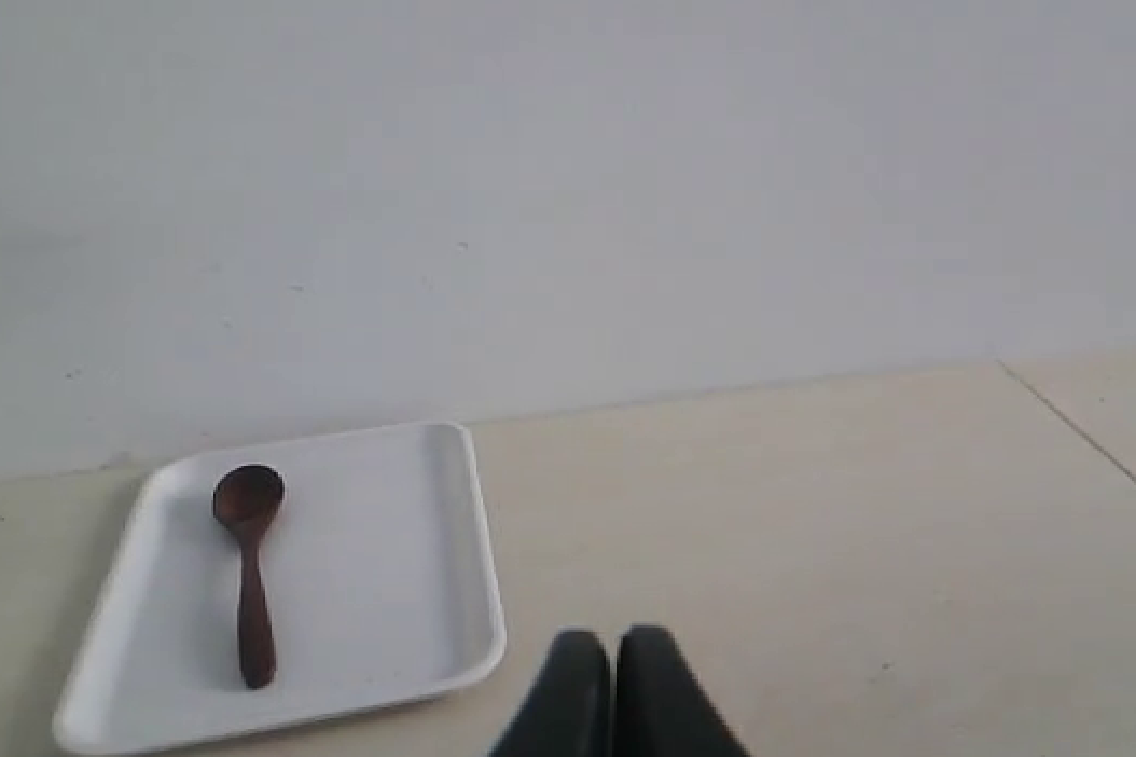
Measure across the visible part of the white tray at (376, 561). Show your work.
Real span ≈ 19.5 cm
Opposite edges: (93, 618), (487, 546)
Span in the image = √((487 - 93)² + (618 - 546)²) = 401 px
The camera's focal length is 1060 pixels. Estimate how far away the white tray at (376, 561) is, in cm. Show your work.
Depth = focal length · real span / span in the image = 1060 · 19.5 / 401 = 51.5 cm
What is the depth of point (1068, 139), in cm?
65.7
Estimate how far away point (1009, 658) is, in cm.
47.9
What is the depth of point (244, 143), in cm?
59.8
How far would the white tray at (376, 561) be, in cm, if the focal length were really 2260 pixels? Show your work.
Depth = focal length · real span / span in the image = 2260 · 19.5 / 401 = 109.9 cm
